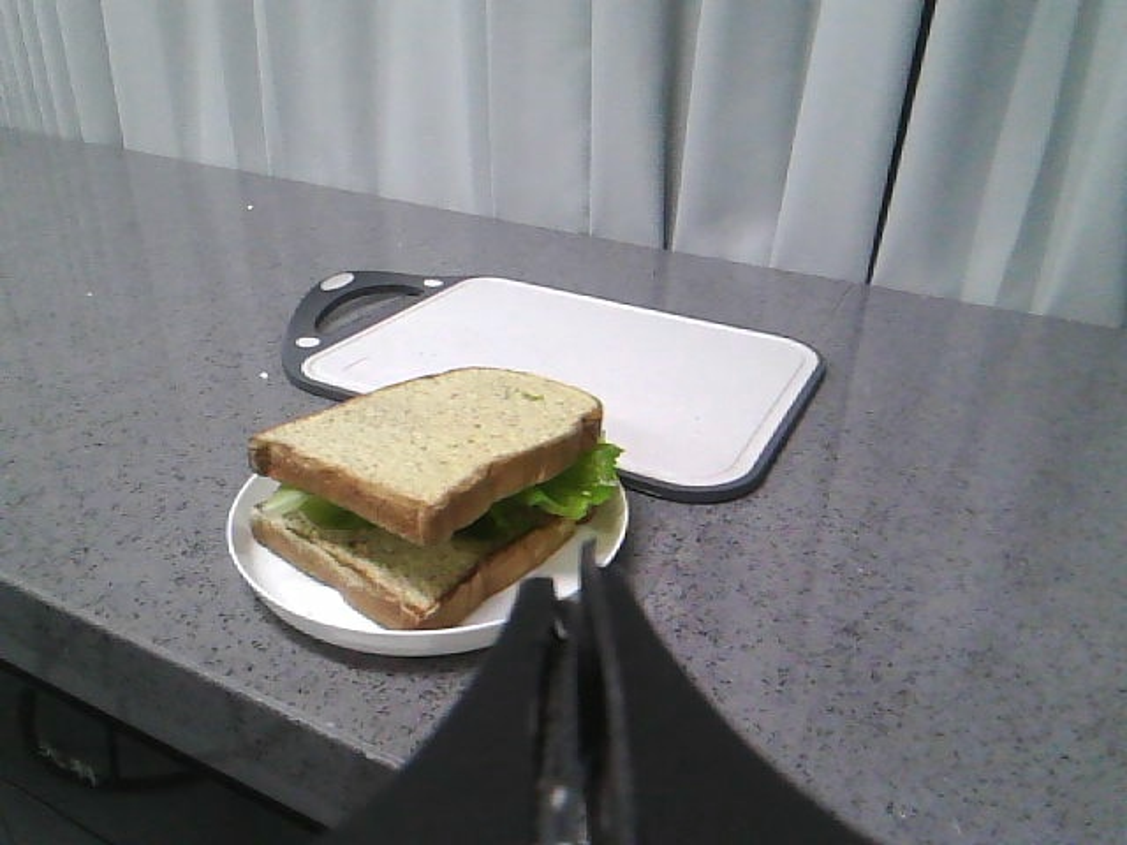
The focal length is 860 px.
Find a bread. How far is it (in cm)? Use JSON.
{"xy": [397, 453], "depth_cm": 36.4}
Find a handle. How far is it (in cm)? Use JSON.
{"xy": [310, 333], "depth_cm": 62.0}
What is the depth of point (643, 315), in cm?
67.7
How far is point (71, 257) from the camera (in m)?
0.77
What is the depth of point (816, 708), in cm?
33.3
